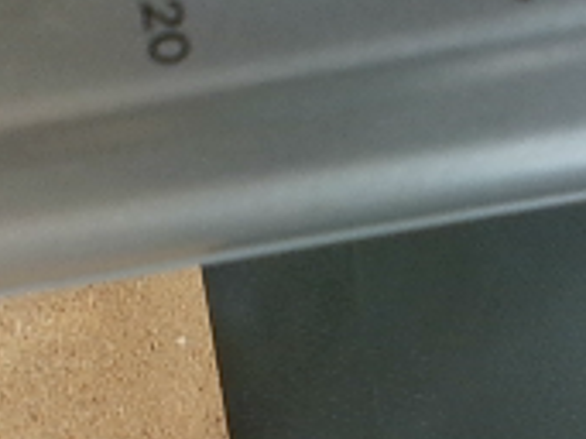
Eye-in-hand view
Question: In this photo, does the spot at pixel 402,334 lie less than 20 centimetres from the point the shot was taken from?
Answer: No.

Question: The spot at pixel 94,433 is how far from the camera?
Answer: The estimated depth of the spot at pixel 94,433 from the camera is 32 centimetres.

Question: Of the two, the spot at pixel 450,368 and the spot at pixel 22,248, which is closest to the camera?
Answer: The nearer to the camera, of the spot at pixel 450,368 and the spot at pixel 22,248, is the spot at pixel 22,248.

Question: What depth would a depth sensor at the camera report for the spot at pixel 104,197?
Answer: The estimated depth of the spot at pixel 104,197 from the camera is 7 centimetres.

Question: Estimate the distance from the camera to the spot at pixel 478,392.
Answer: The spot at pixel 478,392 lies at roughly 43 centimetres from the camera.

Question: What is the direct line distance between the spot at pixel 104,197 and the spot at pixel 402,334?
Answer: The actual distance between the spot at pixel 104,197 and the spot at pixel 402,334 is close to 37 centimetres.

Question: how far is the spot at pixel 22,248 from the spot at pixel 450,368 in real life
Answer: The spot at pixel 22,248 lies at a distance from the spot at pixel 450,368 of about 37 centimetres.

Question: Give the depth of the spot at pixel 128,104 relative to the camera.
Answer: The spot at pixel 128,104 appears at a camera distance of 7 centimetres.

